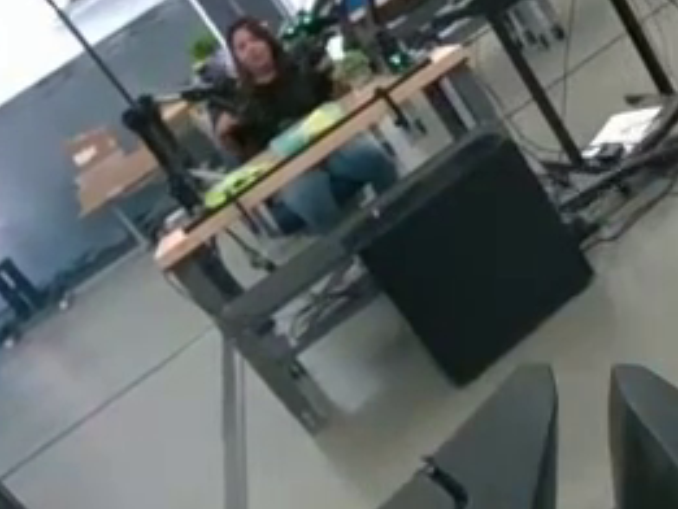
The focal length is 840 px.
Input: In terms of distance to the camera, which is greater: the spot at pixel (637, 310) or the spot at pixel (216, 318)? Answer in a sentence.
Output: Of the spot at pixel (637, 310) and the spot at pixel (216, 318), the one with the larger depth is the spot at pixel (216, 318).
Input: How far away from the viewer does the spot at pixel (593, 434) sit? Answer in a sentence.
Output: The camera sees the spot at pixel (593, 434) at a depth of 206 cm.
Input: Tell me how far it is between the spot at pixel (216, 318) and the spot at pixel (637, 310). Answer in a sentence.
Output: The segment joining the spot at pixel (216, 318) and the spot at pixel (637, 310) has a length of 139 cm.
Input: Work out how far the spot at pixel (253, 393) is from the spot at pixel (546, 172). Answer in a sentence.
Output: The distance of the spot at pixel (253, 393) from the spot at pixel (546, 172) is about 156 cm.
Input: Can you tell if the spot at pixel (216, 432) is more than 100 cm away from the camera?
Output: yes
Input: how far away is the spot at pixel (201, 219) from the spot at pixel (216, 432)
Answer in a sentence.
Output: The distance separating the spot at pixel (216, 432) and the spot at pixel (201, 219) is roughly 114 cm.
